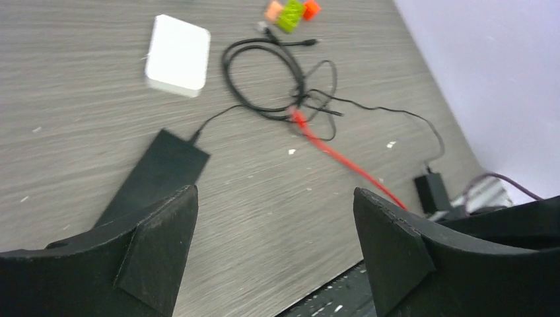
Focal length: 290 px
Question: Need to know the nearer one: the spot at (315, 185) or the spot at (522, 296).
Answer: spot at (522, 296)

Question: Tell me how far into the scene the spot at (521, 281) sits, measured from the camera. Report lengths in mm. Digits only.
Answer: 49

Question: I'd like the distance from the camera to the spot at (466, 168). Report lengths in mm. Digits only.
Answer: 654

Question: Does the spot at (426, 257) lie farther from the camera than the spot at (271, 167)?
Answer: No

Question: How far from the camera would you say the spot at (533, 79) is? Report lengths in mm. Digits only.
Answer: 601

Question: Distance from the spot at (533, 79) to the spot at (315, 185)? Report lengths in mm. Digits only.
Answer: 553

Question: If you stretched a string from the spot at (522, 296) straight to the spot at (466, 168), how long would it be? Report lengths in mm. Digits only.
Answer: 718

